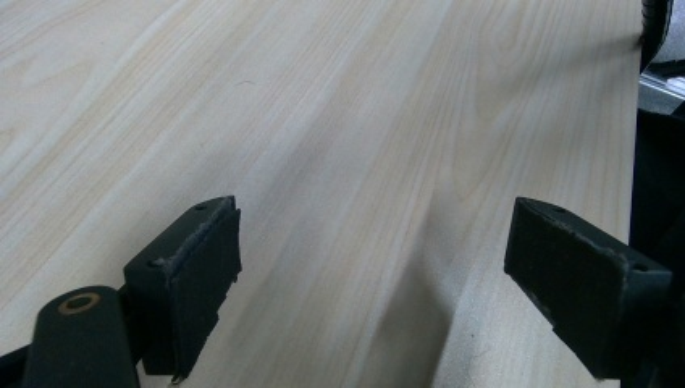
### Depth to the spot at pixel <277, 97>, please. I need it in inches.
6.0 in

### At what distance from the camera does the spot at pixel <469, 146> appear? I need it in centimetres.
15.1 cm

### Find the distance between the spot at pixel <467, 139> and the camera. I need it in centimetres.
15.2 cm

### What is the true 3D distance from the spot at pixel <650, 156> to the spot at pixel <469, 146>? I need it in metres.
0.173 m

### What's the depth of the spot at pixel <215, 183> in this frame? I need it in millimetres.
131 mm

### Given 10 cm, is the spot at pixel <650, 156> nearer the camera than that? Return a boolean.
false

